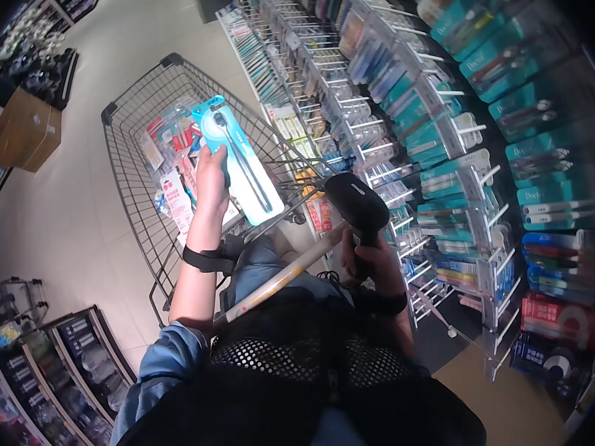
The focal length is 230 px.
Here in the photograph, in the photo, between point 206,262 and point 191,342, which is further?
point 206,262

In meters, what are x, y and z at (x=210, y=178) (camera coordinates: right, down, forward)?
(-0.124, -0.065, 0.307)

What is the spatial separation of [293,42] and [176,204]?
2.110ft

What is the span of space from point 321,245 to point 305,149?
87.4cm

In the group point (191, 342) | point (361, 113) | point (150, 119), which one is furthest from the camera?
point (150, 119)

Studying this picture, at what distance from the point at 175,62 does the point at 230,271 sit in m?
0.76

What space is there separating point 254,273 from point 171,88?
0.83 metres

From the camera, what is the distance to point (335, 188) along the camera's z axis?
1.053 feet

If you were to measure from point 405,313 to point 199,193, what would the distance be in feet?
1.28

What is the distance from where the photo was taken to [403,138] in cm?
49.6

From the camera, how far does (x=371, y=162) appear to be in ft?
2.06

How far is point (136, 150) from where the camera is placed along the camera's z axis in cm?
73.5

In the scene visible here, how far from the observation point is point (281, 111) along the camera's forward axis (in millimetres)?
1203

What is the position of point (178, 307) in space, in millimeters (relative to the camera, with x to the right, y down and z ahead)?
(-189, 134, 309)

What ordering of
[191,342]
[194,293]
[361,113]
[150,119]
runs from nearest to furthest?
[191,342] < [194,293] < [361,113] < [150,119]

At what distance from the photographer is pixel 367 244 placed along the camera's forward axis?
0.31 m

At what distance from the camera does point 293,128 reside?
1.16m

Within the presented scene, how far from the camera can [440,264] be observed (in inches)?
20.24

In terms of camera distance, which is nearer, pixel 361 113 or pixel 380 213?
pixel 380 213

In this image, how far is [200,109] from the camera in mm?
335

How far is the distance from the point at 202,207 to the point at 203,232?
37 mm

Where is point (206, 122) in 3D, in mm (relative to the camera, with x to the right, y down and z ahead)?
(-152, -172, 338)
